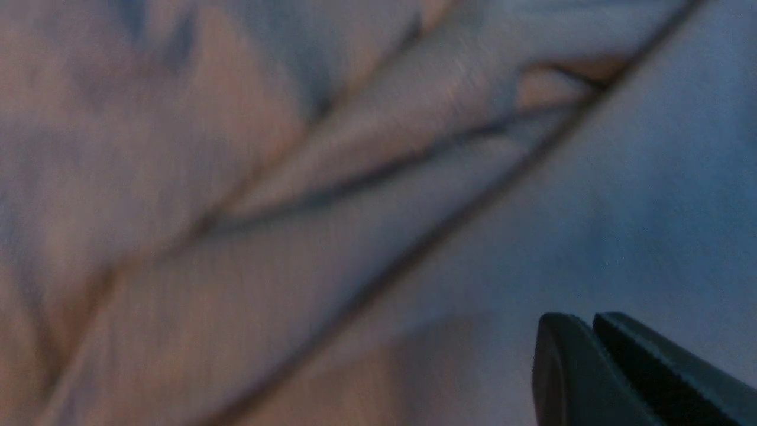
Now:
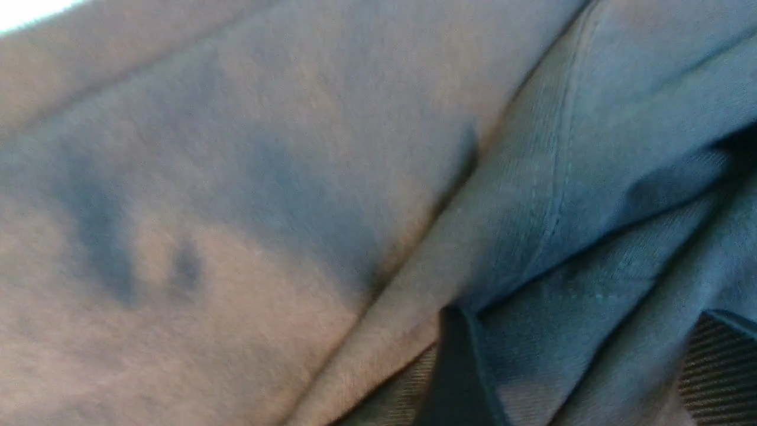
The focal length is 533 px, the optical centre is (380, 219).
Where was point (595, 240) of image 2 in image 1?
[489, 130]
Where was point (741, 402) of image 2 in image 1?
on the gripper
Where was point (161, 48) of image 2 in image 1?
out of view
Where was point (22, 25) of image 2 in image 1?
out of view
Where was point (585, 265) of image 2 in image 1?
[479, 144]
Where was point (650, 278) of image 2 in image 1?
[521, 163]
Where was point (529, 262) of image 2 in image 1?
[443, 127]
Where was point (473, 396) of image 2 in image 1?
on the gripper
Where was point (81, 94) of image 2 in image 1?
out of view
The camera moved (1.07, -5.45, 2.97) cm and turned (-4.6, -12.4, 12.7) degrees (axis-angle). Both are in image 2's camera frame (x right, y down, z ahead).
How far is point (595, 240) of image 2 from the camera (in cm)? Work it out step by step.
Same point in image 1: (489, 130)
Lens distortion: small
Without the rotation = (489, 130) rotated by (4.6, 12.4, -12.7) degrees = (589, 40)
Shift in y = 40 - 240 = -200 px
Pixels from centre = 40 - 219 = -179 px
Depth = (focal length * move down - pixels from centre * move ahead) / shift = (533 * (-5.45) - (-179) * 2.97) / (-200) = (-2904.85 - (-531.63)) / (-200) = -2373.22 / (-200) = 11.9 cm
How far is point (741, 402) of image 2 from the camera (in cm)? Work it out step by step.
Same point in image 1: it moves with the camera, so can't triangulate
Depth by eye ≈ 9.9 cm
